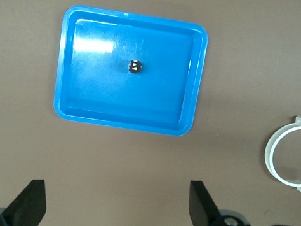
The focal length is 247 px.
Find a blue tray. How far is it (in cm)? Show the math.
Position in the image: (80, 92)
Edge pixels: (58, 60), (200, 83)
Apparent size = √((200 - 58)² + (83 - 60)²) = 144 px
Real size ≈ 33.6 cm
Depth = focal length × real size / apparent size = 247 × 33.6 / 144 = 57.6 cm
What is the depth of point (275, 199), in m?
0.658
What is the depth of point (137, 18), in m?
0.552
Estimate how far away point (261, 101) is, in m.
0.618
